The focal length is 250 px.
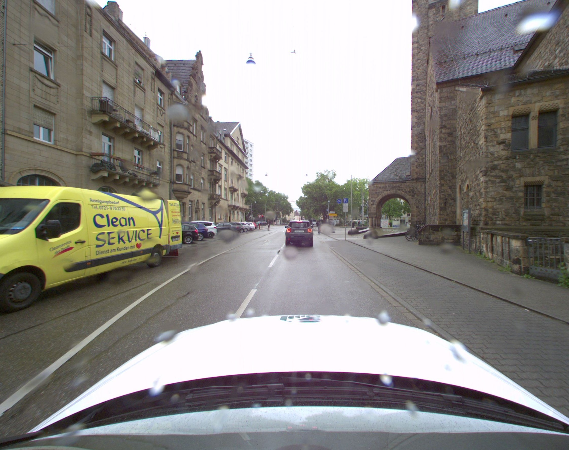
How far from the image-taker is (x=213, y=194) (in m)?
38.9

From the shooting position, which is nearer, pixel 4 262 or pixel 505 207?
pixel 4 262

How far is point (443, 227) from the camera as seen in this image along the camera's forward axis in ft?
46.4

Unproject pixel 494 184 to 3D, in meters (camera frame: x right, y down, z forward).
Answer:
(8.58, -1.63, 9.63)

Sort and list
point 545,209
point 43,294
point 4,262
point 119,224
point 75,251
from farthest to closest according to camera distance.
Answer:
point 545,209 > point 119,224 > point 75,251 > point 43,294 > point 4,262

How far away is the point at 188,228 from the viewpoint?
692 inches

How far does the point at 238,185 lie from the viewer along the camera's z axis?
58.2m

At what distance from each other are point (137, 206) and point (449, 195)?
1752 cm

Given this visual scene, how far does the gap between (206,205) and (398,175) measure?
2808cm

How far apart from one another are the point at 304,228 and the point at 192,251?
6.50 m

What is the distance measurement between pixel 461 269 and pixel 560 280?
7.03 feet

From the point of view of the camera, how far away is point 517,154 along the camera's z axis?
9300mm

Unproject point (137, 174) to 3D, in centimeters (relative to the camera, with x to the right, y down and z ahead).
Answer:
(-1232, -422, 2132)

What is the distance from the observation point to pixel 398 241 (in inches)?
671

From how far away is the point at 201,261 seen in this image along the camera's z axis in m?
9.93

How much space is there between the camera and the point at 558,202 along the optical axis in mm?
8739

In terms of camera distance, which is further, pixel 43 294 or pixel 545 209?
pixel 545 209

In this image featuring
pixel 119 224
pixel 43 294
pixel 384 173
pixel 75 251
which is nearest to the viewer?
pixel 43 294

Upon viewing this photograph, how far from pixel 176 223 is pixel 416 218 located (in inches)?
1165

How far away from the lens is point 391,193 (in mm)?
32244

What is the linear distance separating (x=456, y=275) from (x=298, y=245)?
10.1m

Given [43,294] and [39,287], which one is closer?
[39,287]

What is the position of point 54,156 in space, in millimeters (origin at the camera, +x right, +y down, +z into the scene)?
(-13182, -3862, 14817)
